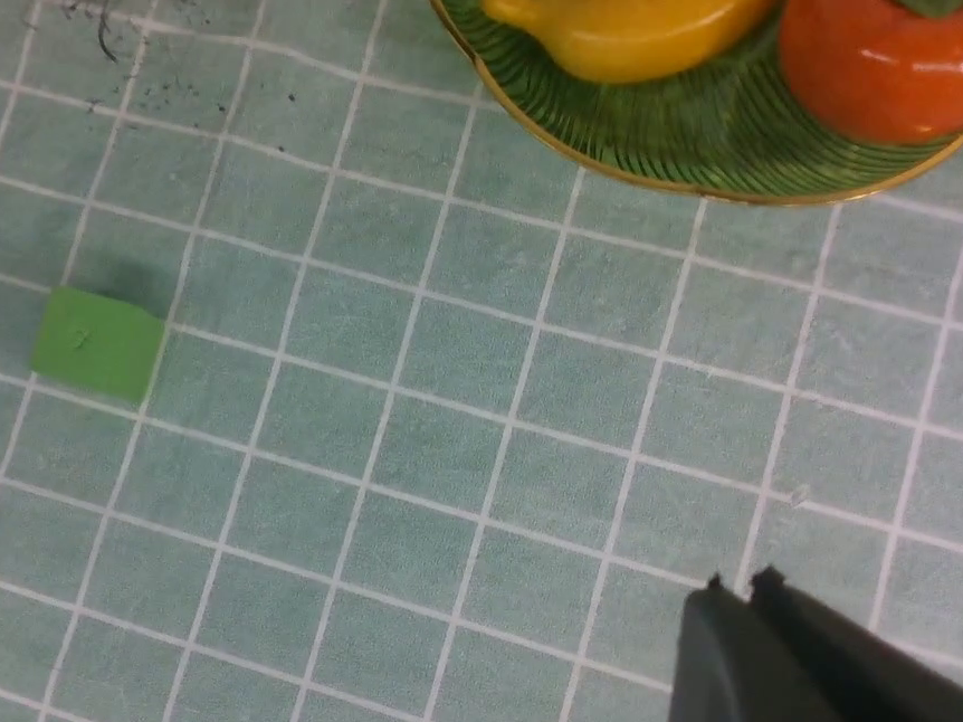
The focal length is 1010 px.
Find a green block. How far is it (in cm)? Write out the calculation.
Pixel: (98, 342)
Endpoints: (39, 330), (158, 362)
Span in the image = sqrt((158 - 39)^2 + (362 - 330)^2) = 123 px
Actual span: about 4.7 cm
Depth = focal length * actual span / span in the image = 1010 * 4.7 / 123 = 38.6 cm
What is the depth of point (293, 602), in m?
0.395
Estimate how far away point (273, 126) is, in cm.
42.1
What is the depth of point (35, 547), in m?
0.410
